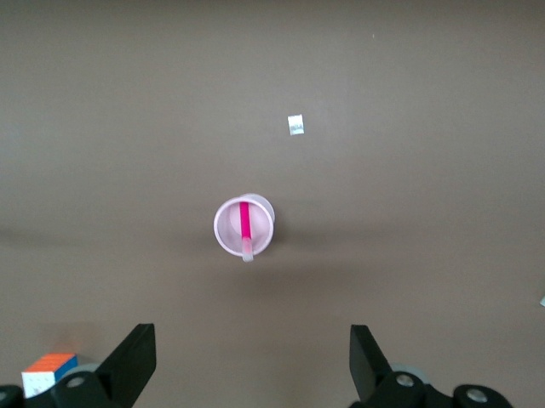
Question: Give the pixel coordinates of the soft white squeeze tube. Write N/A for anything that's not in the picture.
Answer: N/A

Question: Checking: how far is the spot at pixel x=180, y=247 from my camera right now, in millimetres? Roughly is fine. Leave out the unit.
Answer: 609

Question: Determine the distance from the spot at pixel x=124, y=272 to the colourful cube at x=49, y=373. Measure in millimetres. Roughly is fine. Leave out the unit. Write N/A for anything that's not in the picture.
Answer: 221

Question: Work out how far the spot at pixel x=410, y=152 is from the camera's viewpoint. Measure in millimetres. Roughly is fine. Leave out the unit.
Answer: 553

